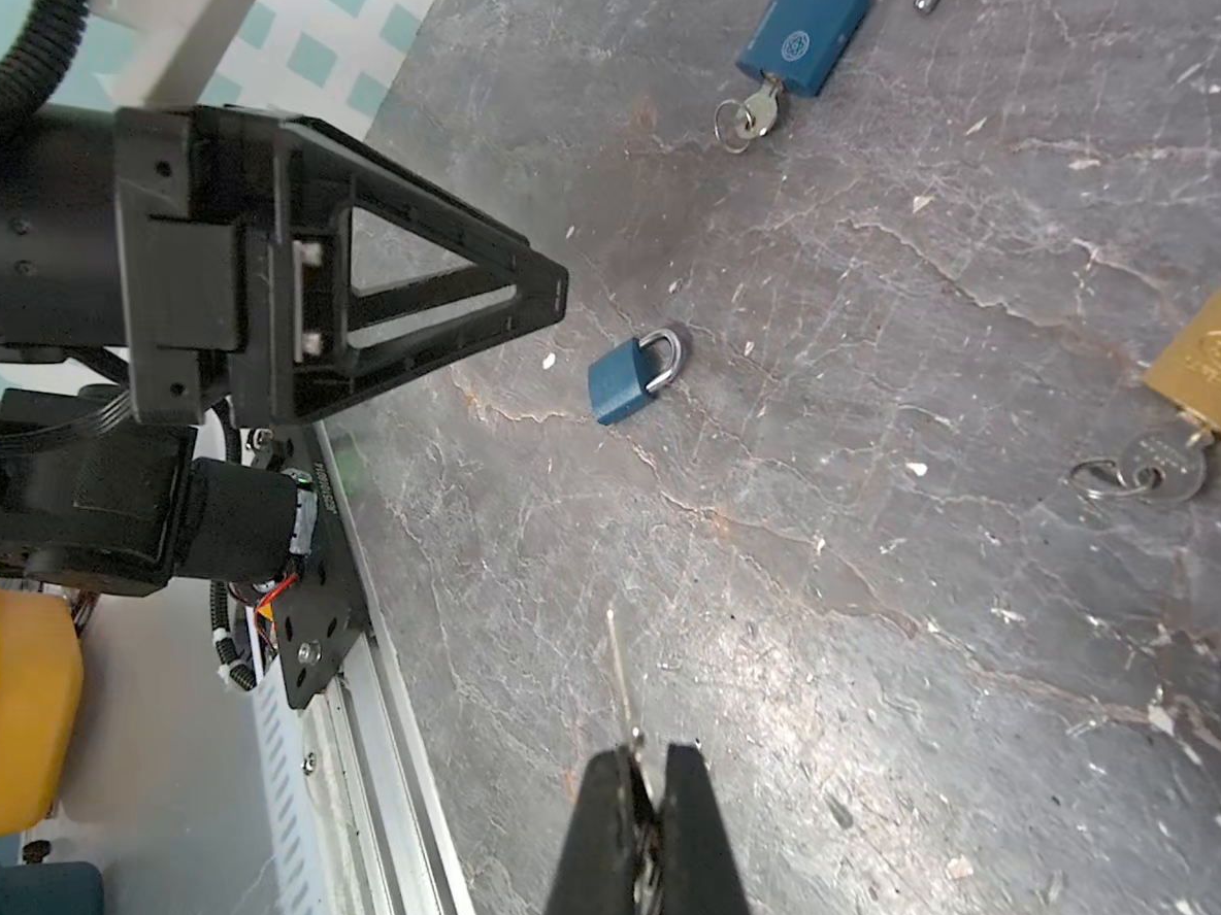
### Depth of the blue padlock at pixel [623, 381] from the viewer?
26.0 cm

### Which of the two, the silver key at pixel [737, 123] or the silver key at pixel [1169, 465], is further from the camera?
the silver key at pixel [737, 123]

